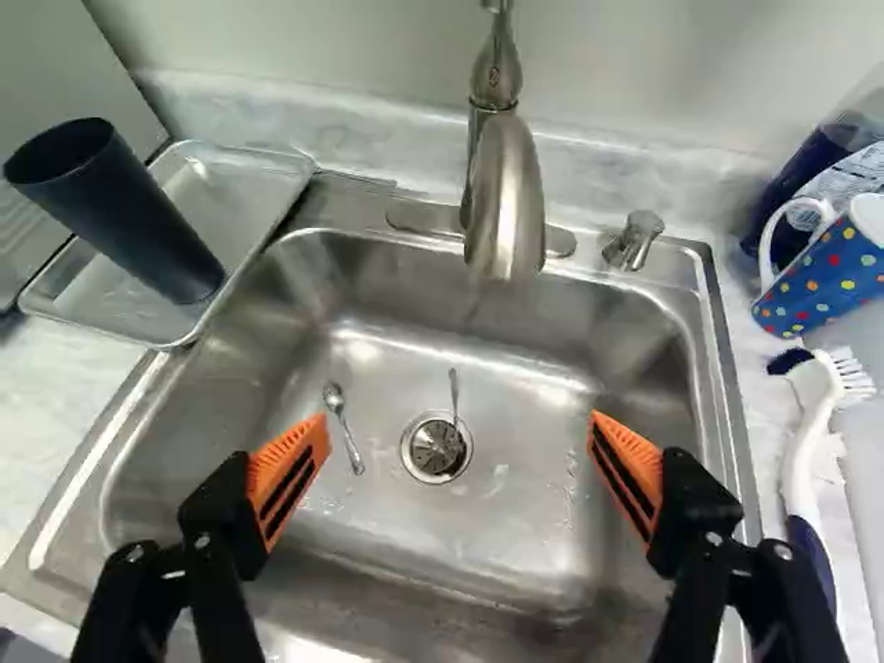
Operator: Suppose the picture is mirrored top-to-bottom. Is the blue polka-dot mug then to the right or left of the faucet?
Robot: right
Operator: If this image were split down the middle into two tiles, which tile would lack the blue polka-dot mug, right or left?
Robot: left
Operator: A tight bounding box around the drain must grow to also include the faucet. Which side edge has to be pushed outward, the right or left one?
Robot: right
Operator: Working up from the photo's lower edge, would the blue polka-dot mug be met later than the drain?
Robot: yes
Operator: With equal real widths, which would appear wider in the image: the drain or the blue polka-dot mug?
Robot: the blue polka-dot mug
